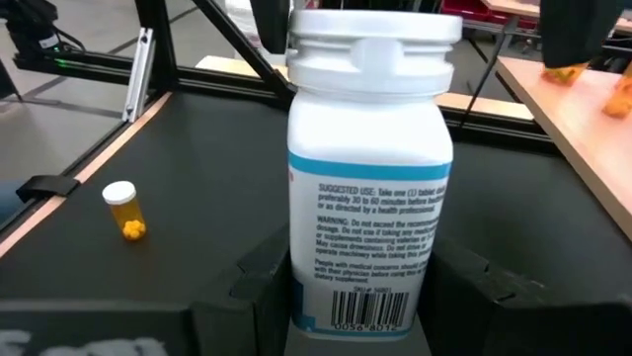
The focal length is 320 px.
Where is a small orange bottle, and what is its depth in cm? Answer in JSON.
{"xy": [119, 192], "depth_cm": 30.0}
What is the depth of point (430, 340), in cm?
8.4
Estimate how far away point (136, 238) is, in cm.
33.1
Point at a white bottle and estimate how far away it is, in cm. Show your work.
Position in the image: (369, 143)
Endpoints: (289, 170), (447, 181)
Span in the image = √((447 − 289)² + (181 − 170)²) = 158 px
Real span ≈ 3.6 cm
Distance = focal length × real span / span in the image = 320 × 3.6 / 158 = 7.3 cm
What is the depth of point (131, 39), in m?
2.835
